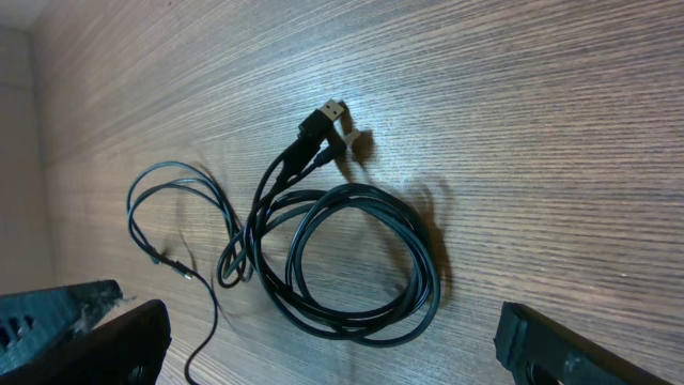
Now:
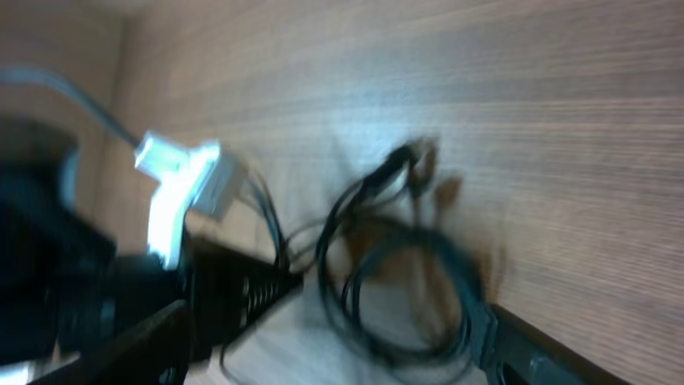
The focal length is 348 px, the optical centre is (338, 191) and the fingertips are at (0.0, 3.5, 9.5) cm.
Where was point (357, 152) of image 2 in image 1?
[279, 108]
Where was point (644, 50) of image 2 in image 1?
out of view
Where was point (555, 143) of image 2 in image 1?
[459, 45]
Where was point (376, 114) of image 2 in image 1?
[287, 64]
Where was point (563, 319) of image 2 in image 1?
[499, 223]
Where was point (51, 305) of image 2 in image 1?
out of view
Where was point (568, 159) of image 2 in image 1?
[474, 58]
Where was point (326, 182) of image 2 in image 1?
[258, 148]
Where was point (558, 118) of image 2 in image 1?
[456, 17]
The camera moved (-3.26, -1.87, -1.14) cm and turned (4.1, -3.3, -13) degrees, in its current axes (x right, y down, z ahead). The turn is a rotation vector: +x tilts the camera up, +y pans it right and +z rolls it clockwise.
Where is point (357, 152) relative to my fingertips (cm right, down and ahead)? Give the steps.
Same point in image 1: (279, 108)
Lens distortion: small
Without the rotation = (279, 108) rotated by (-4.1, 3.3, 13) degrees = (317, 126)
Disparity in x = 317 - 357 = -40 px
Pixels from centre = 317 - 338 = -21 px
Depth = (focal length × move right - pixels from centre × move ahead) / disparity = (348 × (-3.26) - (-21) × (-1.14)) / (-40) = (-1134.48 - 23.94) / (-40) = -1158.42 / (-40) = 29.0 cm
Right of the camera = (x - centre x) × depth / focal length = (357 - 338) × 29.0 / 348 = 1.6 cm
Down from the camera = (y - centre y) × depth / focal length = (152 - 191) × 29.0 / 348 = -3.2 cm
From the fingertips = (right, down, depth) - fingertips = (1.6, -3.2, 29.0) - (0.0, 3.5, 9.5) = (1.6, -6.7, 19.5) cm
Between the fingers? no
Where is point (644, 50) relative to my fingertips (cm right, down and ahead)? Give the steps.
Same point in image 1: out of view, so can't triangulate
Depth ≈ 16.6 cm
Right of the camera ≈ 14.8 cm
Down from the camera ≈ -6.8 cm
From the fingertips = (right, down, depth) - fingertips = (14.8, -6.8, 16.6) - (0.0, 3.5, 9.5) = (14.8, -10.3, 7.1) cm
Between the fingers? no
